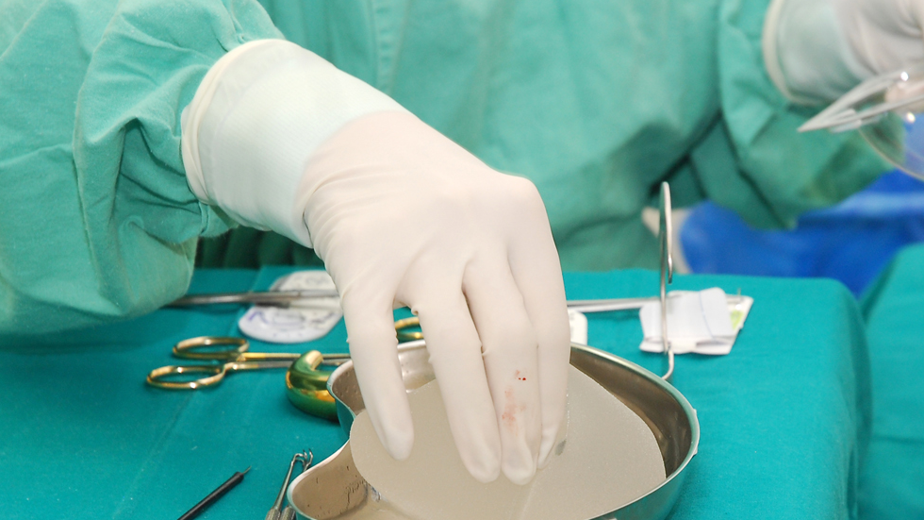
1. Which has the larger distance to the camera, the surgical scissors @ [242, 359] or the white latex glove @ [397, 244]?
The surgical scissors
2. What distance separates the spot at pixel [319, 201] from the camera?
78.4 cm
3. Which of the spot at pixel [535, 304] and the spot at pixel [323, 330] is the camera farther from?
The spot at pixel [323, 330]
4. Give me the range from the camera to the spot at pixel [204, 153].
83.2 cm
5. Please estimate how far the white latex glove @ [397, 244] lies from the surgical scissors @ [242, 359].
24.2 cm
